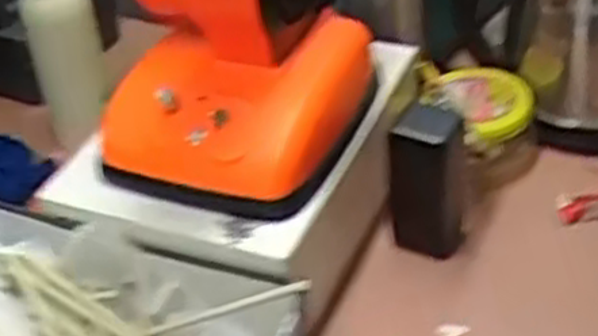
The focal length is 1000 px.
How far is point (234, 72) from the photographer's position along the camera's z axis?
31.32 inches

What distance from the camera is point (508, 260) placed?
86.1 centimetres

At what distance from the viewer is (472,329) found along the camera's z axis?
80.7cm

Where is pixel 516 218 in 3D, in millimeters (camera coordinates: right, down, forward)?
(192, 45, 894)

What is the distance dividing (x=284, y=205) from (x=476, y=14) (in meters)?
0.410

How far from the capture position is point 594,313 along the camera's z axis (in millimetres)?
819

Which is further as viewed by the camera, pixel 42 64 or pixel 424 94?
pixel 42 64

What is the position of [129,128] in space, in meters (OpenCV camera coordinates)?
(-0.132, -0.031, 0.769)

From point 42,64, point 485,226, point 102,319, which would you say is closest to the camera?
point 102,319

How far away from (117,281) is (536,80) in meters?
0.461

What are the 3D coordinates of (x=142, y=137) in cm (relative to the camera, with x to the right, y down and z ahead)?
(-12.3, -2.4, 78.0)

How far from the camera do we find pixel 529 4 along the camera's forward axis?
930 millimetres

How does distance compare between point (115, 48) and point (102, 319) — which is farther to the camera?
point (115, 48)

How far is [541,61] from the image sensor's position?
0.971m

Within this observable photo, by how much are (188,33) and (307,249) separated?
218 millimetres

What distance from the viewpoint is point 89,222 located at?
77.4 centimetres

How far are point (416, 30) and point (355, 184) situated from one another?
0.247 meters

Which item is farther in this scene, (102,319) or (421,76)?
(421,76)

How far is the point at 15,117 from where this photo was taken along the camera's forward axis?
3.484ft

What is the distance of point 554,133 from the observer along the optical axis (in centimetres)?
95.2

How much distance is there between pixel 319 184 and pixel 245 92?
9.4 cm

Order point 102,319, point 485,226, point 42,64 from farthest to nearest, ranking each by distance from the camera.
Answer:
point 42,64, point 485,226, point 102,319

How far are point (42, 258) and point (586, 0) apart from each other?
53.7cm
